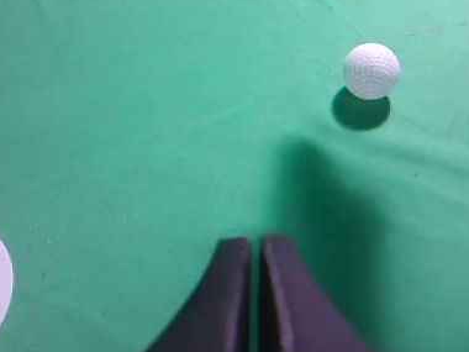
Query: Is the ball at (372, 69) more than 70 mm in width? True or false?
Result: false
